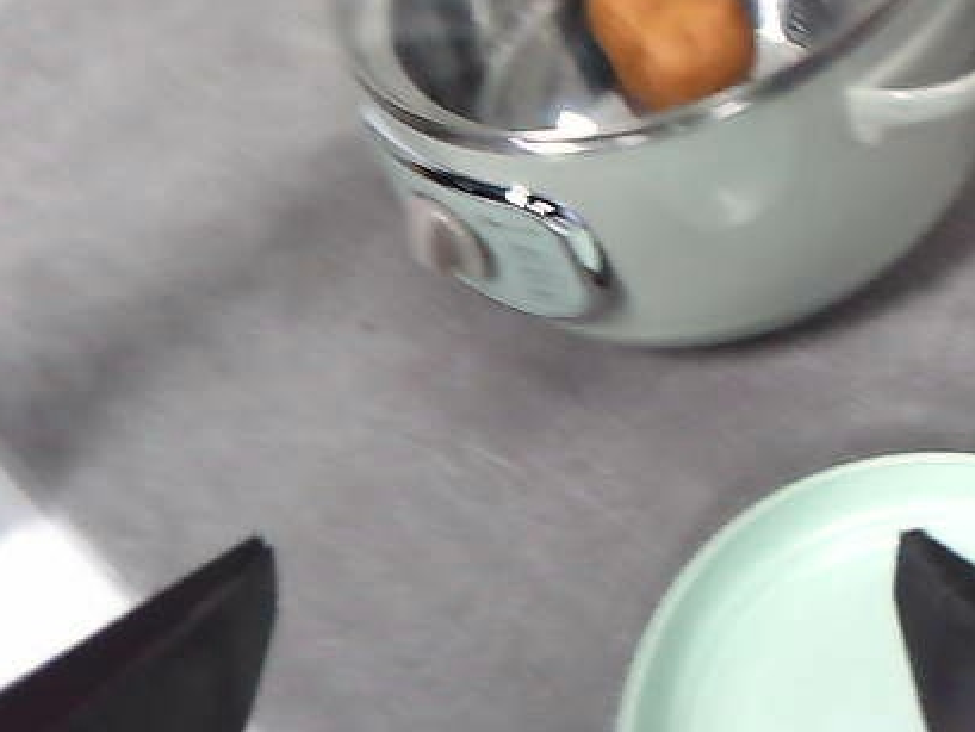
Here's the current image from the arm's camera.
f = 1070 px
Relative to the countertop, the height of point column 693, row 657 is 1.5 cm.
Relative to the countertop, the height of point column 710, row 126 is 13.2 cm.
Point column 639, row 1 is 9.7 cm above the countertop.
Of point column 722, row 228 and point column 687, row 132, point column 722, row 228 is lower.
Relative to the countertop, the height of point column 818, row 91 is 12.7 cm.
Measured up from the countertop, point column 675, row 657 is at 1.9 cm.
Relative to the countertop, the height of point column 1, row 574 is 0.0 cm.
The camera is 36.9 cm above the countertop.
